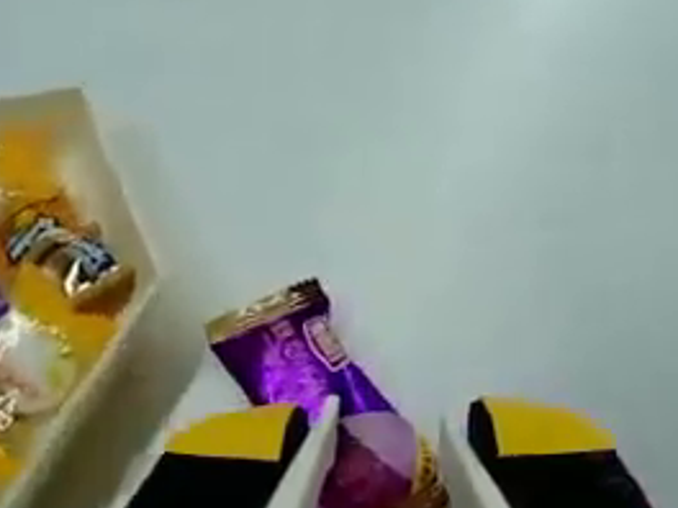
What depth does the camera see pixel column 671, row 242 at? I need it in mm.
190 millimetres
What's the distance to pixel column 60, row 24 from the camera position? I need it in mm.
310 millimetres
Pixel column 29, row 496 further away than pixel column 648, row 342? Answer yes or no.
No
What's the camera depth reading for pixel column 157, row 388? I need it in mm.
171 millimetres
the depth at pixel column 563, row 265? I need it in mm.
189 millimetres
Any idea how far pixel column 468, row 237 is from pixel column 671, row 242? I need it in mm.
86 millimetres
